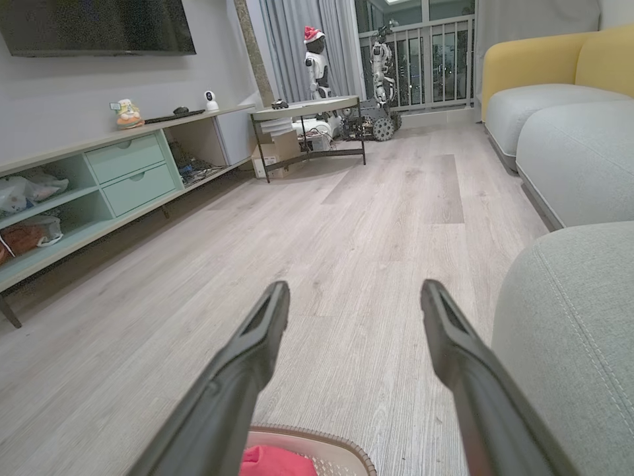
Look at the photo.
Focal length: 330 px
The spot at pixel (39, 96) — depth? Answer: It's roughly 163.4 centimetres from the lens.
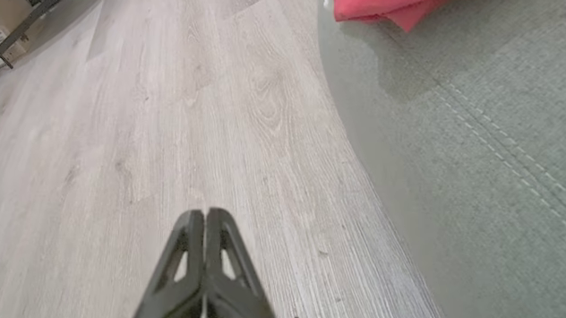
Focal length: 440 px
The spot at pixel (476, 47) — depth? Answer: It's roughly 29.3 centimetres from the lens.
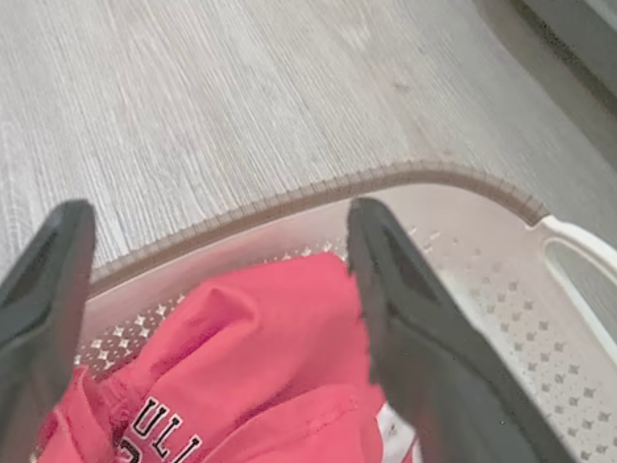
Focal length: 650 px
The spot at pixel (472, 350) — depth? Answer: It's roughly 8.5 centimetres from the lens.
